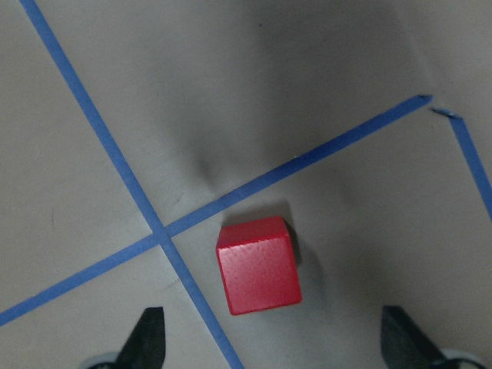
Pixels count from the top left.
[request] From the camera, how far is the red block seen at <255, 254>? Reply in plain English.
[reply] From the lens, the red block seen at <255, 254> is about 22.7 centimeters away.
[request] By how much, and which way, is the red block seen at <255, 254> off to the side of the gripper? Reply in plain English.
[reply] Lining my fingers up with the red block seen at <255, 254> takes a sideways move of 0.8 centimeters left.
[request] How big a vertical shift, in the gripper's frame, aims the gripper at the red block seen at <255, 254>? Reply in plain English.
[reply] The up/down move of the end effector in its own frame that lines it up with the red block seen at <255, 254> is 0.6 centimeters up.
